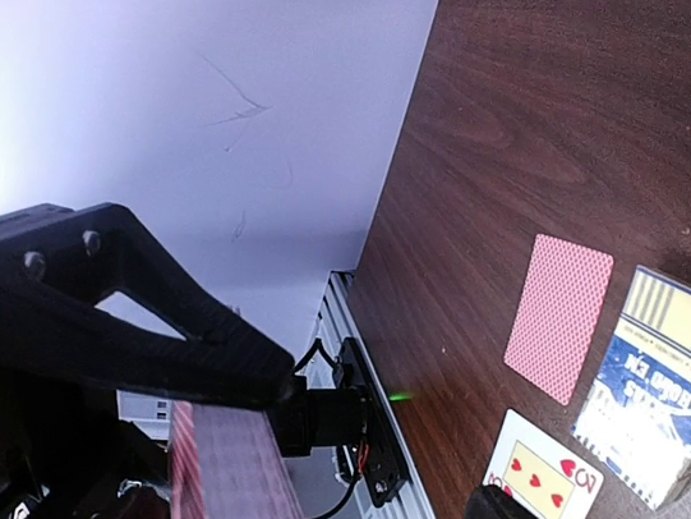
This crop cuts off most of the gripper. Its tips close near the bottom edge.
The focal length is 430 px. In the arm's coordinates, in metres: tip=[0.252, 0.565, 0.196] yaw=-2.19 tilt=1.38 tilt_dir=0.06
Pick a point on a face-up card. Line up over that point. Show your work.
Face-up card: at (531, 467)
Spot straight below the gripper: (661, 453)
Offset right in the picture ≈ -0.104 m
Offset up in the picture ≈ 0.006 m (measured parallel to the ground, though from here the point appears below the landing spot)
Picture right, in the arm's axes = (cos(yaw), sin(yaw)) = (cos(-2.19), sin(-2.19)) = (-0.580, -0.814)
Picture up, in the arm's axes = (-sin(yaw), cos(yaw)) = (0.814, -0.580)
Move = offset right · picture right + offset up · picture up = -0.104 · (-0.580, -0.814) + 0.006 · (0.814, -0.580) = (0.065, 0.081) m
Goal = tip + move = (0.252, 0.565) + (0.065, 0.081) = (0.317, 0.646) m
Distance to move = √(0.065² + 0.081²) = 0.104 m
Lined up to begin with (within 0.02 m)? 0.104 ≥ 0.02, so no
